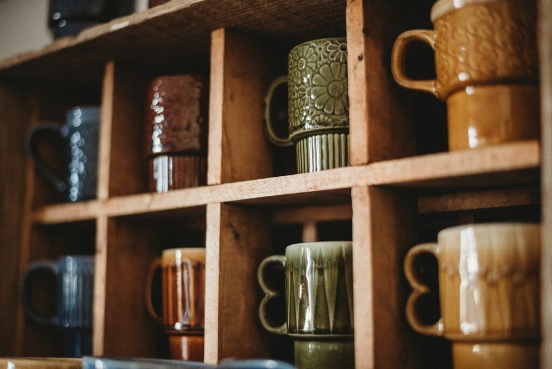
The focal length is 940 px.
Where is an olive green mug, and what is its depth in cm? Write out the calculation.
Pixel: (315, 105)
Edge pixels: (313, 171), (316, 40)
Span in the image = sqrt((316 - 313)^2 + (171 - 40)^2) = 131 px
Physical span ≈ 11.0 cm
Depth = focal length * physical span / span in the image = 940 * 11.0 / 131 = 78.9 cm
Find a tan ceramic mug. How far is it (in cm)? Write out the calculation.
Pixel: (180, 300)
Edge pixels: (177, 248), (185, 359)
Span in the image = sqrt((185 - 177)^2 + (359 - 248)^2) = 111 px
Physical span ≈ 10.0 cm
Depth = focal length * physical span / span in the image = 940 * 10.0 / 111 = 84.7 cm
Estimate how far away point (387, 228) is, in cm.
73.7
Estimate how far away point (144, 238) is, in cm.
92.8
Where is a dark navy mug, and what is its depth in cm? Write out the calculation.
Pixel: (67, 300)
Edge pixels: (58, 259), (78, 356)
Span in the image = sqrt((78 - 58)^2 + (356 - 259)^2) = 99 px
Physical span ≈ 9.8 cm
Depth = focal length * physical span / span in the image = 940 * 9.8 / 99 = 93.1 cm
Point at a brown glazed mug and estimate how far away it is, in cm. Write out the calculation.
Pixel: (177, 132)
Edge pixels: (175, 188), (178, 75)
Span in the image = sqrt((178 - 175)^2 + (188 - 75)^2) = 113 px
Physical span ≈ 10.5 cm
Depth = focal length * physical span / span in the image = 940 * 10.5 / 113 = 87.3 cm
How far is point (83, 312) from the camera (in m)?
0.921
